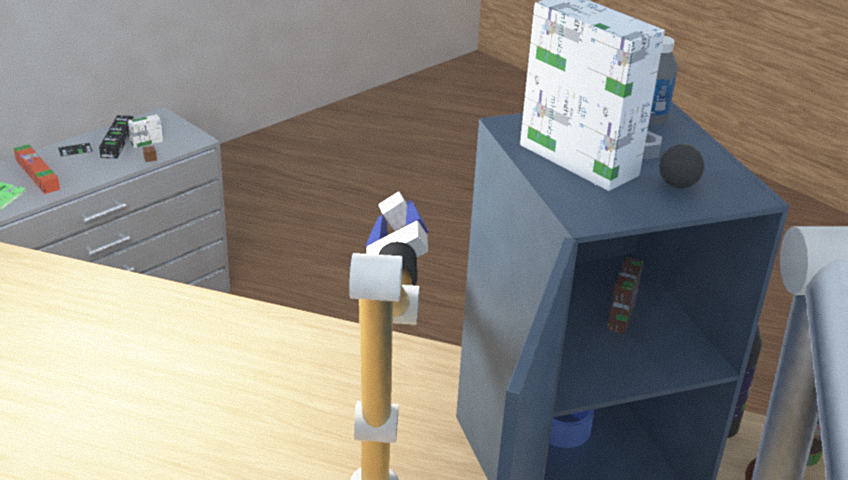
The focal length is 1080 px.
real distance the block at (395, 211) to the box at (590, 89) (meters): 0.6
Euclidean the spot at pixel (481, 358)–the ball at (681, 165) (meters): 0.5
point-to-point distance the spot at pixel (778, 223)–the spot at pixel (590, 447) (meters): 0.6
camera range to the block at (395, 211) (meters): 1.8
the spot at pixel (481, 358) range from camera (meters): 1.7
viewer distance to the box at (590, 89) (meters): 1.3
the spot at pixel (110, 104) → the spot at pixel (143, 216) length (meters): 0.9
